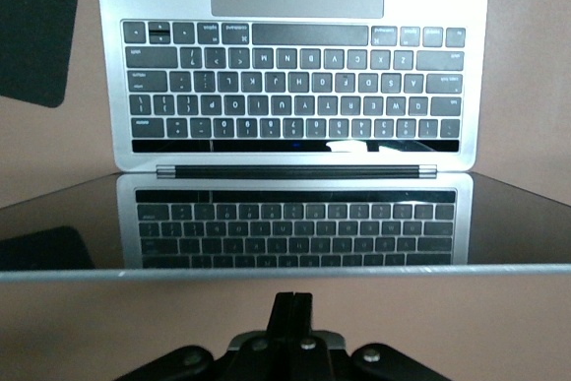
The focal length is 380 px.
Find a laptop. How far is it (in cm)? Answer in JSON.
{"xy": [293, 71], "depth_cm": 30.4}
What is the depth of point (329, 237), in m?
0.262
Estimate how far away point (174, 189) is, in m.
0.304
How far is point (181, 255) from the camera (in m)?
0.226
